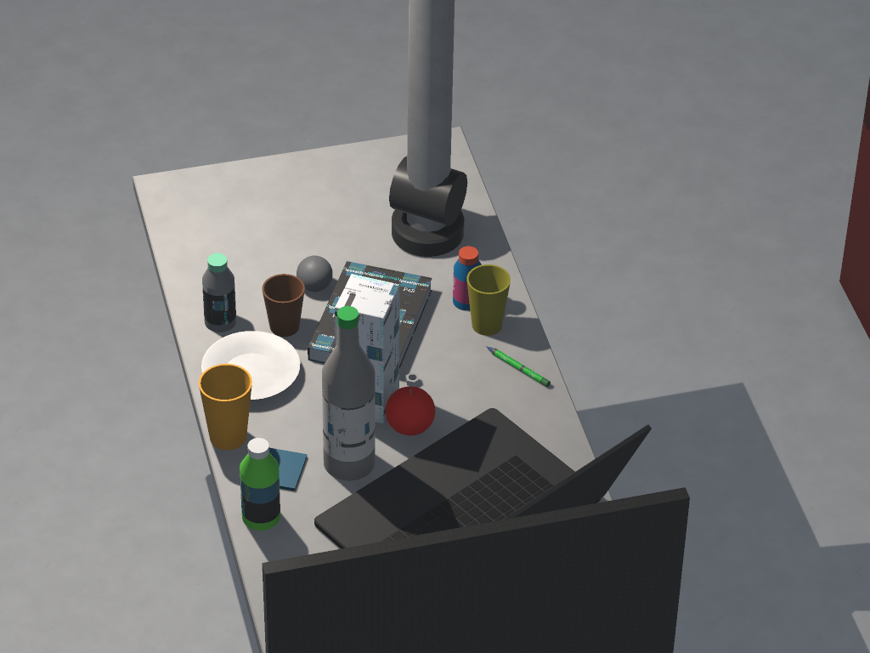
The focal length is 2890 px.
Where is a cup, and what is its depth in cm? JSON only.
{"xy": [488, 298], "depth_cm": 439.7}
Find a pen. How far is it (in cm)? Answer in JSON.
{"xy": [519, 366], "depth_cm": 440.2}
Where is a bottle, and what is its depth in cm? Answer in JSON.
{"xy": [348, 404], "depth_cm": 412.8}
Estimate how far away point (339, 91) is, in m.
6.28
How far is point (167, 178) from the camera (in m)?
4.72
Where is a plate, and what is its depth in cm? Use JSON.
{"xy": [257, 359], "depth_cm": 441.4}
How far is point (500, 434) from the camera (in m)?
4.29
